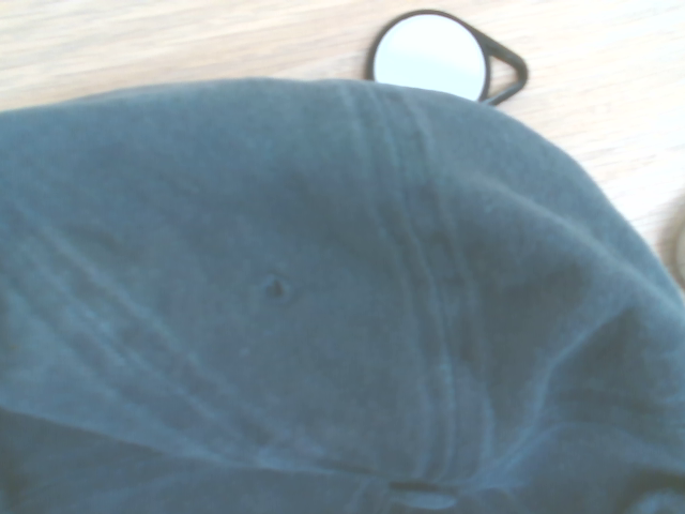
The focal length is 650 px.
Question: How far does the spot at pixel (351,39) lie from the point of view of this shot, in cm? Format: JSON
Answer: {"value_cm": 17.8}

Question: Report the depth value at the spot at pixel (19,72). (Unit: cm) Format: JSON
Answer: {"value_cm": 17.2}

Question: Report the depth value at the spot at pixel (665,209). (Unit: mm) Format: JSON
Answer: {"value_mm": 183}

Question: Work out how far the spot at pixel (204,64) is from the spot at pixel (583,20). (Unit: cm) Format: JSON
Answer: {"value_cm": 10.5}

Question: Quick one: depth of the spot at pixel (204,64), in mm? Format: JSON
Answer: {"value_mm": 175}

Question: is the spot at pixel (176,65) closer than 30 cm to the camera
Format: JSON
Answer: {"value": true}

